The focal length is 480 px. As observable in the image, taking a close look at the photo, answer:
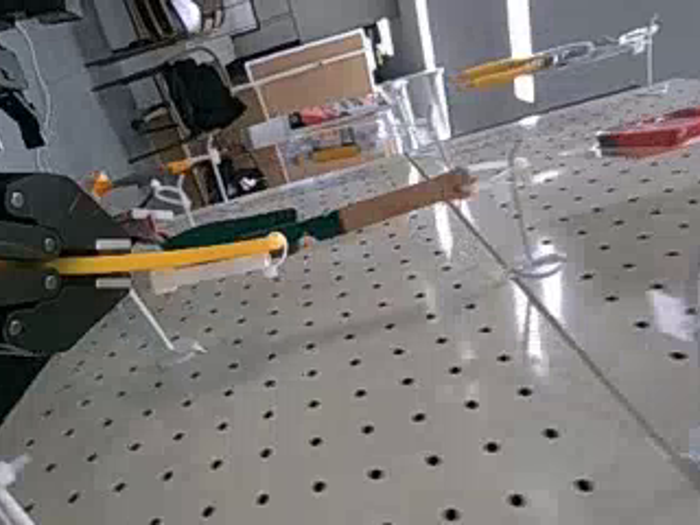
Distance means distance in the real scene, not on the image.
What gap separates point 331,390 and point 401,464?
7.1cm

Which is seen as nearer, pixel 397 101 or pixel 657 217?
pixel 657 217

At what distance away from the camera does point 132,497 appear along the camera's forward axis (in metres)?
0.256

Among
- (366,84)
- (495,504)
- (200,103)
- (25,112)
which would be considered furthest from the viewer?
(366,84)

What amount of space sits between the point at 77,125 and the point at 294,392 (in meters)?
2.749

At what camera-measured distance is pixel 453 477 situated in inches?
8.93

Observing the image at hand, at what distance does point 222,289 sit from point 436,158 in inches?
13.63

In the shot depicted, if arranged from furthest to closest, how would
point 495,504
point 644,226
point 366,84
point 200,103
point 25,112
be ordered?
point 366,84
point 200,103
point 25,112
point 644,226
point 495,504

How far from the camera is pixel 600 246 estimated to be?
1.201 feet

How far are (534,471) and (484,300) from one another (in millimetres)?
138

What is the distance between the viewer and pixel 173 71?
9.327 ft

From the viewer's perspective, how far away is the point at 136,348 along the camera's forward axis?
0.392 meters

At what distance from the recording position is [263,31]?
525.3cm

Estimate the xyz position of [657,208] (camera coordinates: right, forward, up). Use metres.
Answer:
(0.244, 0.391, 0.043)

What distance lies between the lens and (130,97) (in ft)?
10.935

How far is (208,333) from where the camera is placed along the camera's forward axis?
1.264 ft

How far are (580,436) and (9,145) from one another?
2.322m

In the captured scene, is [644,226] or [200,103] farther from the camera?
[200,103]

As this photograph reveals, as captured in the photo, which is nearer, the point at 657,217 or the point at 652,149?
the point at 652,149

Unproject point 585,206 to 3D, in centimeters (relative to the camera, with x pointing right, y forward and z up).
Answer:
(20.3, 42.3, 4.8)

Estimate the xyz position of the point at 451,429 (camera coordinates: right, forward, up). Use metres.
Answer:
(0.053, 0.251, -0.087)

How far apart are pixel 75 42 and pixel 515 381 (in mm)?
3280

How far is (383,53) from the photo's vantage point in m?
5.824
